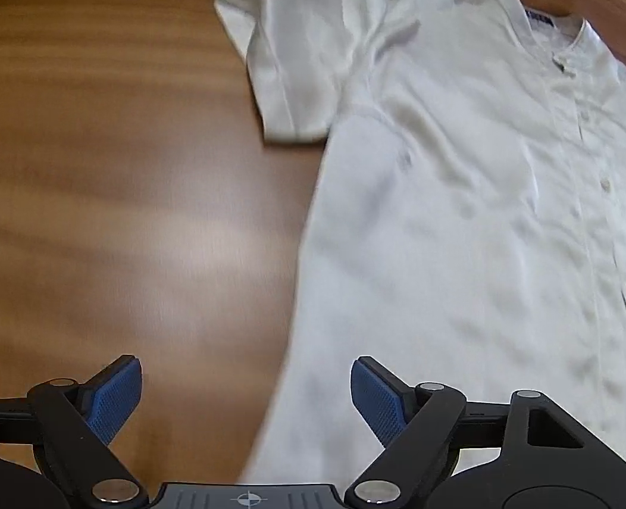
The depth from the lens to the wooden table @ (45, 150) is 0.24 metres.
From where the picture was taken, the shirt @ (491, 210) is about 0.28 metres away.
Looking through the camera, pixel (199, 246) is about 0.23 metres away.
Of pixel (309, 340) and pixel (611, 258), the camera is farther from pixel (611, 258).
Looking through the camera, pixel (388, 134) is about 0.27 metres away.
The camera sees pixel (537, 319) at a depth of 0.25 metres.
